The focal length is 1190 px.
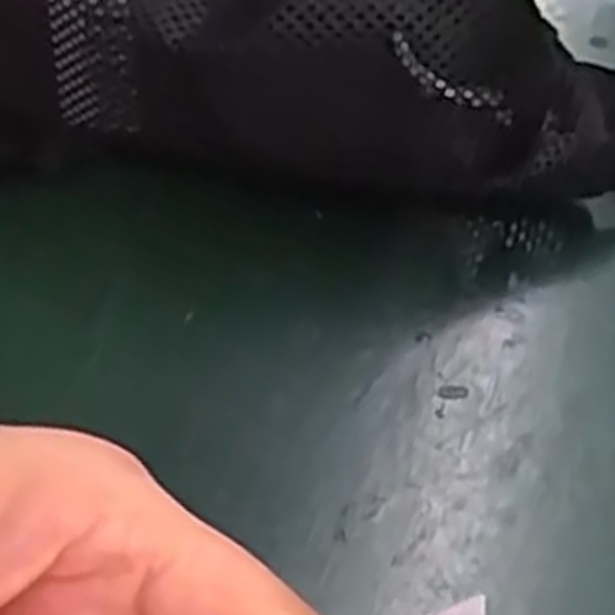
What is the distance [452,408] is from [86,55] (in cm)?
18.0

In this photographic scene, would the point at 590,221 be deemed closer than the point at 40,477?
No

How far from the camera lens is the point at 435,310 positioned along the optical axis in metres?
0.392

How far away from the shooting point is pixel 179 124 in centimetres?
42.2

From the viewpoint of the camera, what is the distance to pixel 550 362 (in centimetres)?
37.4

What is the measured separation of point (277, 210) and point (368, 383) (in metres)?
0.082

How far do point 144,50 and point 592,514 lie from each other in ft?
0.707

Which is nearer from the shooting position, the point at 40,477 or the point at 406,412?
the point at 40,477

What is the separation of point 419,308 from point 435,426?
51mm

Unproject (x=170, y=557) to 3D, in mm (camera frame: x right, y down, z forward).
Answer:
(-20, 37, 174)

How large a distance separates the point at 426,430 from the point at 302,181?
109 mm

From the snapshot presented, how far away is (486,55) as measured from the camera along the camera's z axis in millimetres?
413

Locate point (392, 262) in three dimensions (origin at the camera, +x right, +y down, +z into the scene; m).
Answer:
(0.028, -0.015, 0.410)

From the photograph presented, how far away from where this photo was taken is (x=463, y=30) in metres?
0.412

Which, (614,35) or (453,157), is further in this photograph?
(614,35)

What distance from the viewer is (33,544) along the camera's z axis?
0.570 ft

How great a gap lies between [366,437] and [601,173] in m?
0.138

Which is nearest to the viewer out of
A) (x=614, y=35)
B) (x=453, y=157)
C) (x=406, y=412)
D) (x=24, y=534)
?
(x=24, y=534)

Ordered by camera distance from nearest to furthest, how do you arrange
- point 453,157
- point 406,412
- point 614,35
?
point 406,412
point 453,157
point 614,35

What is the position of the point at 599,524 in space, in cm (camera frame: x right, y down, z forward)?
(8.1, 6.1, 33.9)

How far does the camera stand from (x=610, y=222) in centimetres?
43.4

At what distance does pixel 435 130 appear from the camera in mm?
394

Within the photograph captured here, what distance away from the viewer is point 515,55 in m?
0.405
